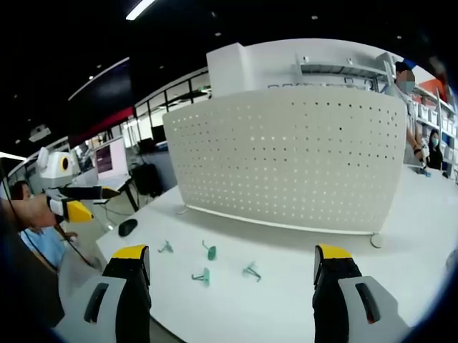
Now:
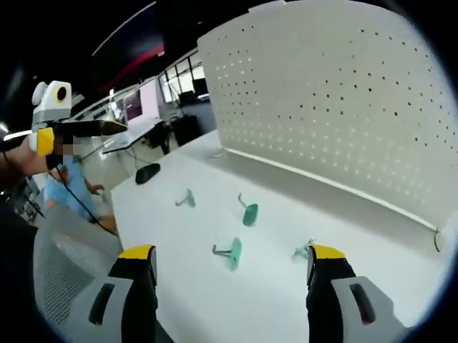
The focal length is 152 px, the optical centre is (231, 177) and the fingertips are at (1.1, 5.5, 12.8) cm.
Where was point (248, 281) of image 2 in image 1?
[218, 294]
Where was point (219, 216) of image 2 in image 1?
[191, 257]
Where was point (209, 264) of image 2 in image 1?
[189, 287]
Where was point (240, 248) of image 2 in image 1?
[209, 274]
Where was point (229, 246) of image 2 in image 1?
[201, 273]
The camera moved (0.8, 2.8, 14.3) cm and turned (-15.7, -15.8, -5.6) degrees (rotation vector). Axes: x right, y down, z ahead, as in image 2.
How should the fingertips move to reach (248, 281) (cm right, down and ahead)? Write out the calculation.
Match in image 1: (218, 294)
Lens distortion: too large to triangulate
Depth by eye ≈ 16.3 cm
Right of the camera ≈ 2.2 cm
Down from the camera ≈ 13.6 cm
Offset = (right, down, depth) - fingertips = (2.2, 13.6, 16.3) - (1.1, 5.5, 12.8) = (1.1, 8.1, 3.5) cm
Between the fingers? no
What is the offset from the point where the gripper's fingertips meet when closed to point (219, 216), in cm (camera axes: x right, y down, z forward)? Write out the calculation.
Match in image 1: (191, 257)
Lens distortion: too large to triangulate
Depth by eye ≈ 26.6 cm
Right of the camera ≈ -2.2 cm
Down from the camera ≈ 7.2 cm
Offset = (right, down, depth) - fingertips = (-2.2, 7.2, 26.6) - (1.1, 5.5, 12.8) = (-3.3, 1.7, 13.8) cm
Between the fingers? no
